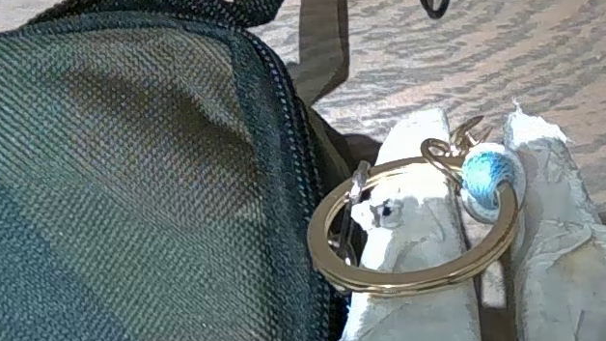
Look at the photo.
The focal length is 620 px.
Find the depth of the spot at (x=309, y=78). Answer in a sentence. -> That's 33.1 centimetres.
Find the depth of the spot at (x=328, y=91). Answer in a sentence. -> That's 32.7 centimetres.
Find the depth of the spot at (x=592, y=108). Answer in a sentence. -> That's 29.3 centimetres.
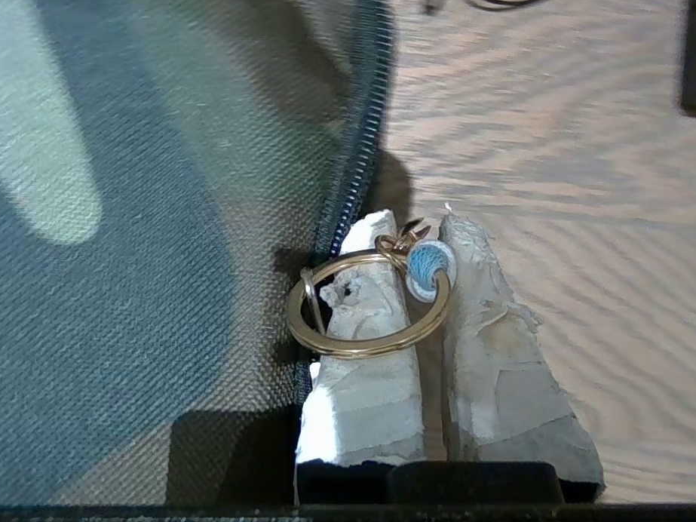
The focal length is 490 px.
Find the depth of the spot at (x=399, y=88). Answer in a sentence. -> That's 29.7 centimetres.
Find the depth of the spot at (x=639, y=375). Answer in a sentence. -> That's 29.4 centimetres.
Find the depth of the spot at (x=630, y=176). Answer in a sentence. -> That's 29.8 centimetres.
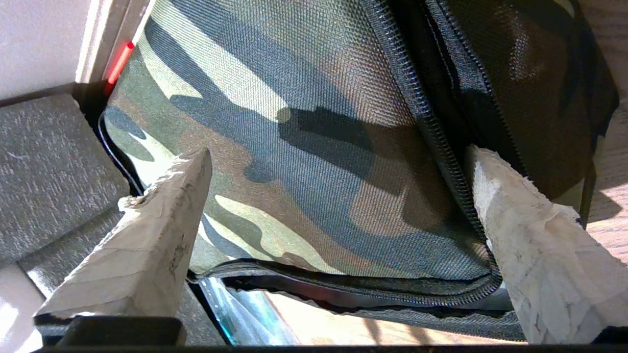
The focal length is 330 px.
Find the depth of the spot at (x=98, y=38). Answer in a sentence. -> That's 53.2 centimetres.
Find the depth of the spot at (x=44, y=120). Answer in a sentence. -> That's 60.3 centimetres.
Find the depth of the spot at (x=75, y=80). Answer in a sentence. -> That's 66.4 centimetres.
